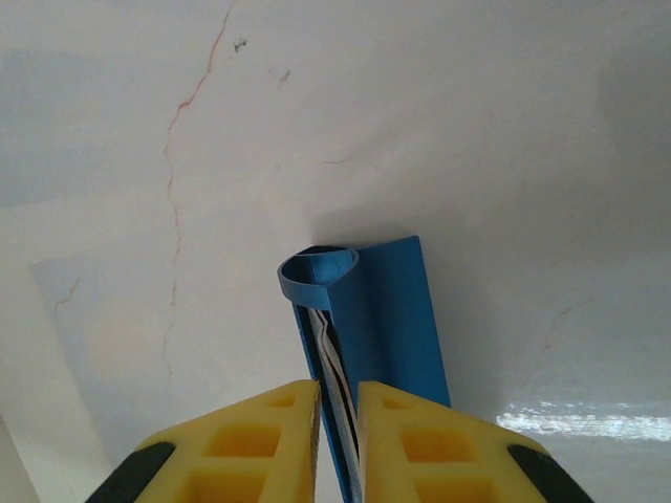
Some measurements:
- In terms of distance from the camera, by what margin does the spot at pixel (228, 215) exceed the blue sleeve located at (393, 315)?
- Measured from the camera, the spot at pixel (228, 215) sits behind the blue sleeve located at (393, 315) by 0.053 meters.
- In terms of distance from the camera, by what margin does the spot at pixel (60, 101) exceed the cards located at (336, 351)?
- Measured from the camera, the spot at pixel (60, 101) sits behind the cards located at (336, 351) by 0.131 meters.
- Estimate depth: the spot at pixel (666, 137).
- The camera depth at the spot at pixel (666, 137) is 0.088 meters.
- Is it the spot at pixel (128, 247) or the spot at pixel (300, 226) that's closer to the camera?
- Measured from the camera, the closer of the spot at pixel (128, 247) and the spot at pixel (300, 226) is the spot at pixel (300, 226).
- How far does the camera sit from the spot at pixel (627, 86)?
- The range from the camera to the spot at pixel (627, 86) is 0.090 meters.
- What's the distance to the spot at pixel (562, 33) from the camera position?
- The picture puts the spot at pixel (562, 33) at a depth of 0.094 meters.
